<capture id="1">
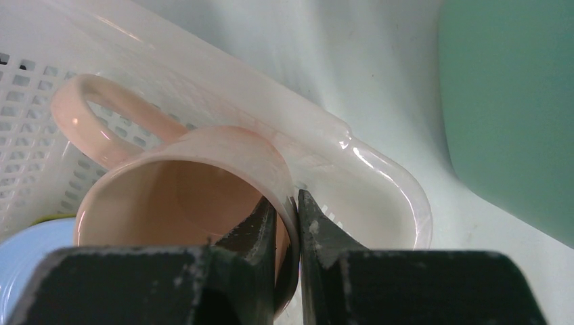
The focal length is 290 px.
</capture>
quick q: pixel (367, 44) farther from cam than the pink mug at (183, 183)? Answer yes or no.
yes
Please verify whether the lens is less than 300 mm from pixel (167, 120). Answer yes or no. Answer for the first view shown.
yes
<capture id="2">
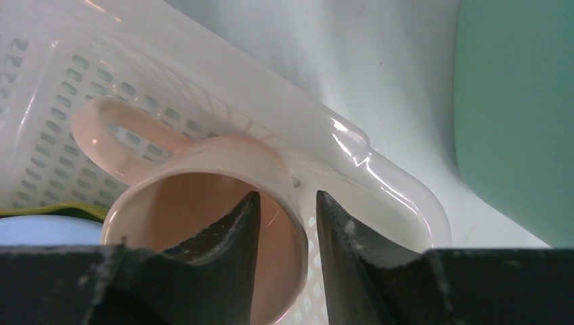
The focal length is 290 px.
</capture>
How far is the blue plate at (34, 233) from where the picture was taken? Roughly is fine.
In camera coordinates, the blue plate at (34, 233) has a depth of 171 mm.
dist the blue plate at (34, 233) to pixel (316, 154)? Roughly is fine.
The Euclidean distance from the blue plate at (34, 233) to pixel (316, 154) measures 179 mm.
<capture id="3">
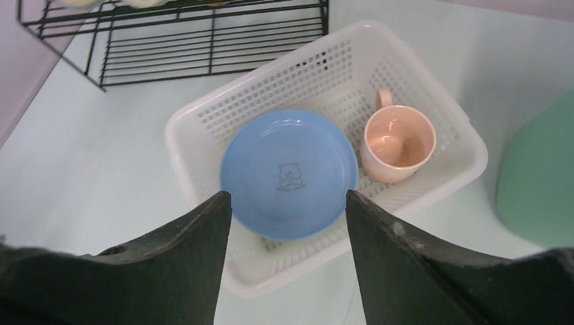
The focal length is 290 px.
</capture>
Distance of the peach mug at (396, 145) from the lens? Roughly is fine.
In this image, the depth of the peach mug at (396, 145) is roughly 445 mm.
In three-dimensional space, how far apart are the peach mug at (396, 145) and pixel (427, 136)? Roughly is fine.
The peach mug at (396, 145) and pixel (427, 136) are 74 mm apart.
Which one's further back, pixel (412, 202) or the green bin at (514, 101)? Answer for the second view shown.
Between pixel (412, 202) and the green bin at (514, 101), the greater distance from the camera belongs to the green bin at (514, 101).
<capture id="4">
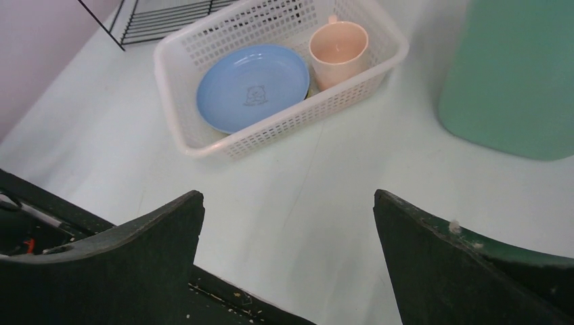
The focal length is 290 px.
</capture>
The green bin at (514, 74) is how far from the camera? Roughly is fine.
Seen from the camera, the green bin at (514, 74) lies at a depth of 283 mm.
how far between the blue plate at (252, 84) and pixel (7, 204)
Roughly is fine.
The real-world distance between the blue plate at (252, 84) and pixel (7, 204) is approximately 499 mm.
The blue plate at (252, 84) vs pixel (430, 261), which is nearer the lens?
Of the two, the blue plate at (252, 84) and pixel (430, 261), the one nearest the camera is pixel (430, 261).
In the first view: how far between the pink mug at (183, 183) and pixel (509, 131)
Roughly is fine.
As the crow flies, the pink mug at (183, 183) to pixel (509, 131) is 182 mm.
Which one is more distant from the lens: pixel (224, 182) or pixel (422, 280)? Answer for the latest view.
Between pixel (224, 182) and pixel (422, 280), the one lying at greater depth is pixel (224, 182).
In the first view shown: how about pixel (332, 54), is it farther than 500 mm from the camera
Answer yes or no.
no
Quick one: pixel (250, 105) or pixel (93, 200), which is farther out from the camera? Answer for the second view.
Given pixel (93, 200) and pixel (250, 105), the farther one from the lens is pixel (93, 200).
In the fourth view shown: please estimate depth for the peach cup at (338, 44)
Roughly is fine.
The camera is separated from the peach cup at (338, 44) by 469 mm.
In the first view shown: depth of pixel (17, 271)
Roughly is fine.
Pixel (17, 271) is at a depth of 211 mm.
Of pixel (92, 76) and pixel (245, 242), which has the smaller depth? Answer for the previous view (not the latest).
Looking at pixel (92, 76) and pixel (245, 242), what sits nearer the lens is pixel (245, 242).
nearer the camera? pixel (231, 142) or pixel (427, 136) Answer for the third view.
Of pixel (231, 142) and pixel (427, 136), nearest the camera position is pixel (427, 136).
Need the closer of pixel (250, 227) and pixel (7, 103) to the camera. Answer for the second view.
Of the two, pixel (250, 227) and pixel (7, 103), the one nearest the camera is pixel (250, 227).
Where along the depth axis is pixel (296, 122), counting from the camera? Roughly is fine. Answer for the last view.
As far as I can tell, pixel (296, 122) is 445 mm from the camera.
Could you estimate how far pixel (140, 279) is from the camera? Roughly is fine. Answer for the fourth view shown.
As far as I can tell, pixel (140, 279) is 86 mm from the camera.
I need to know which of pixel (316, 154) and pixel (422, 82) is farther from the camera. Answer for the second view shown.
Between pixel (316, 154) and pixel (422, 82), the object deeper in the scene is pixel (422, 82).
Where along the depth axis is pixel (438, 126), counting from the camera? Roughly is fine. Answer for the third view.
Pixel (438, 126) has a depth from the camera of 385 mm.
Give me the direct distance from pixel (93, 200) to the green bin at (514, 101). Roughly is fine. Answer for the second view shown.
Taking depth into account, pixel (93, 200) and the green bin at (514, 101) are 271 mm apart.
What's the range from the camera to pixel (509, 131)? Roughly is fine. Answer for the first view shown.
As far as I can tell, pixel (509, 131) is 154 mm from the camera.
